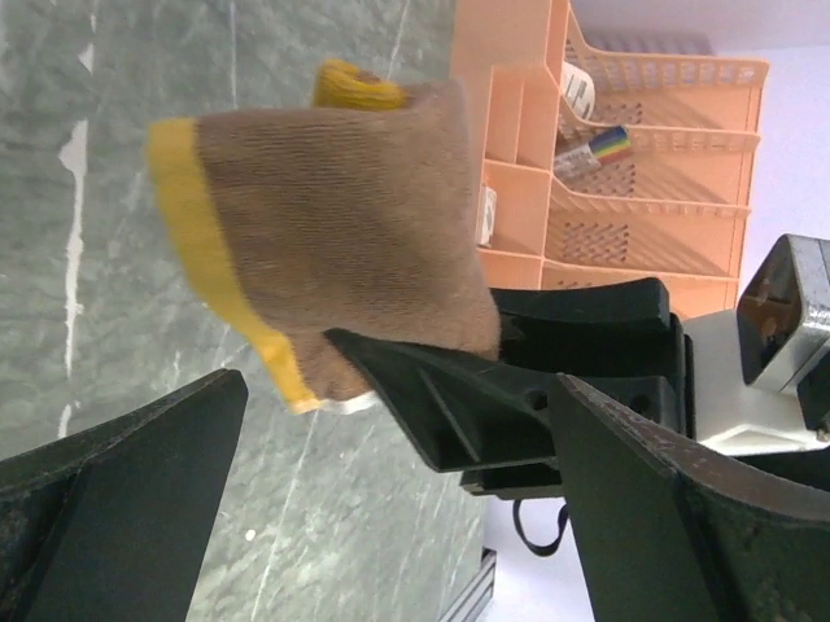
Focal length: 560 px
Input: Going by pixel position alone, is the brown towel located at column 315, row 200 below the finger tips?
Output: no
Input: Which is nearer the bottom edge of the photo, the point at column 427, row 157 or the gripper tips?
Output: the gripper tips
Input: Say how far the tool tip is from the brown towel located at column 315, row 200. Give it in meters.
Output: 0.056
